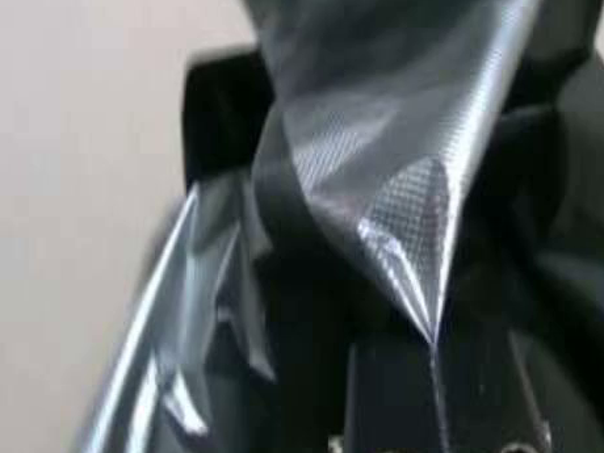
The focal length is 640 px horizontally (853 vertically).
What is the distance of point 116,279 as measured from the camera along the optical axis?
435mm

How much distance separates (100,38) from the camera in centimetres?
46.2

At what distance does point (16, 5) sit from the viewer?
0.52 meters

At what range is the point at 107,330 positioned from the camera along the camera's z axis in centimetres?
43.7

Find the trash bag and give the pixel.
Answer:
(390, 171)

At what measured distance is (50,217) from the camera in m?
0.47

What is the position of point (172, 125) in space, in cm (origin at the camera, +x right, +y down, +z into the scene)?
(-7.9, -4.7, 41.7)

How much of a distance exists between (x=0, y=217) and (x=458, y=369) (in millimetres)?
469

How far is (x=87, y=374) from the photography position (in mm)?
444

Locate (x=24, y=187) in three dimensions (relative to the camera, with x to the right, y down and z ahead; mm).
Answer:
(-200, -21, 494)

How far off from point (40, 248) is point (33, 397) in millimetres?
79

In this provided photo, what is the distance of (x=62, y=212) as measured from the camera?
469mm

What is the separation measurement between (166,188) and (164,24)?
0.08 metres

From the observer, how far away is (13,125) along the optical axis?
0.51m
